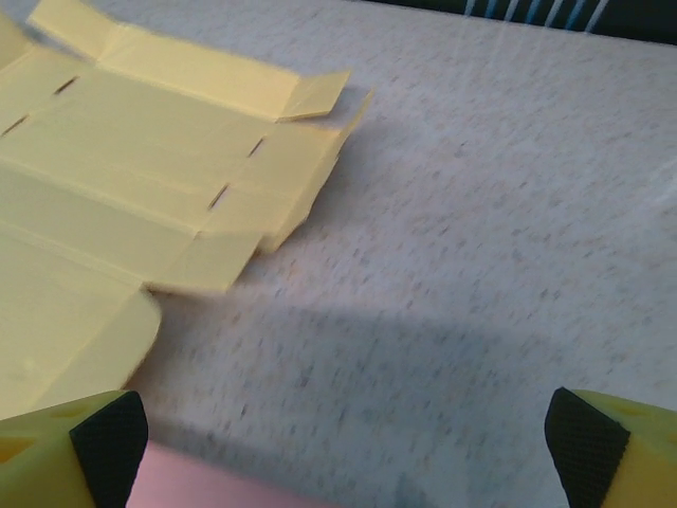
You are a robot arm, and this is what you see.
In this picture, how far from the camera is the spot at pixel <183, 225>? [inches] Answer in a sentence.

Looking through the camera, the spot at pixel <183, 225> is about 8.7 inches away.

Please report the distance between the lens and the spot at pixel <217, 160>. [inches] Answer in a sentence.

Relative to the camera, the spot at pixel <217, 160> sits at a depth of 9.8 inches.

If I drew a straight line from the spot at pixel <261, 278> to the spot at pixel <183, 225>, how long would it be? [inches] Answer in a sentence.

A string stretched from the spot at pixel <261, 278> to the spot at pixel <183, 225> would measure 2.2 inches.

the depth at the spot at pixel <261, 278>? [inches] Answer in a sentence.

The distance between the lens and the spot at pixel <261, 278> is 8.2 inches.

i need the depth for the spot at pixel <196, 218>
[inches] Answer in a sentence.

The depth of the spot at pixel <196, 218> is 8.9 inches.

